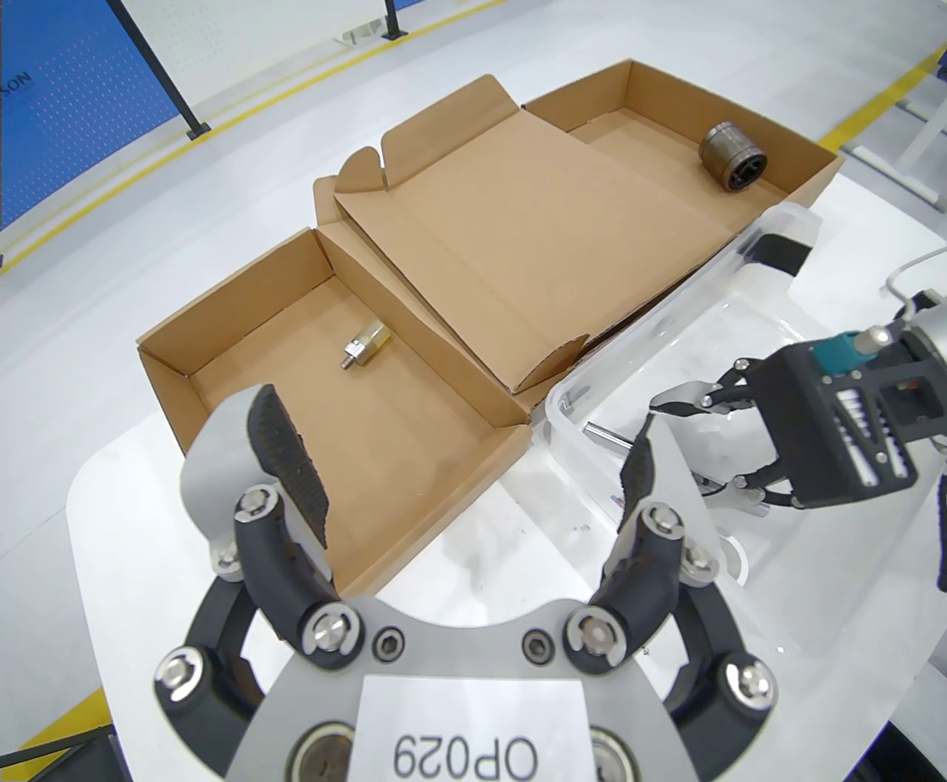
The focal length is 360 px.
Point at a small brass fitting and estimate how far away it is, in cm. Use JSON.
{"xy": [365, 343], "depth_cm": 35.2}
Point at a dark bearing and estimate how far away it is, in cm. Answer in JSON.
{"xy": [732, 158], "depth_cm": 39.8}
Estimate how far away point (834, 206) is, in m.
0.40
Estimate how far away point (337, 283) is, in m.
0.42
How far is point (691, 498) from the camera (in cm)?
8.7
